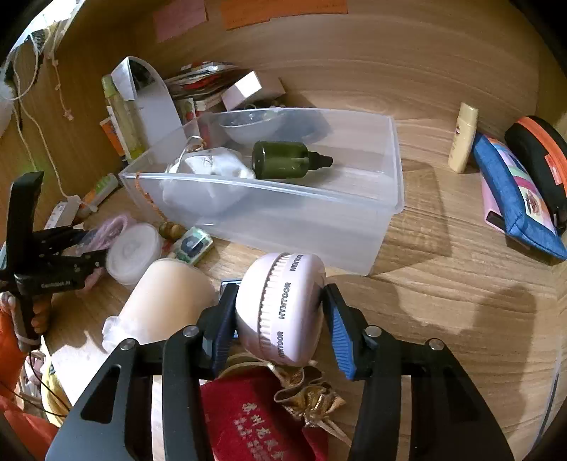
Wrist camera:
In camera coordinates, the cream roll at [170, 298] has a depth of 10.6 cm.
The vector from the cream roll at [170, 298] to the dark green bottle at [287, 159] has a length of 16.2 cm.
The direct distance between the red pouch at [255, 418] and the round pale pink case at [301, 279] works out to 6.8 cm.
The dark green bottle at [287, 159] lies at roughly 20.6 cm from the camera.
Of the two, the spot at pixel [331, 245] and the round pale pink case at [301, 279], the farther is the spot at pixel [331, 245].
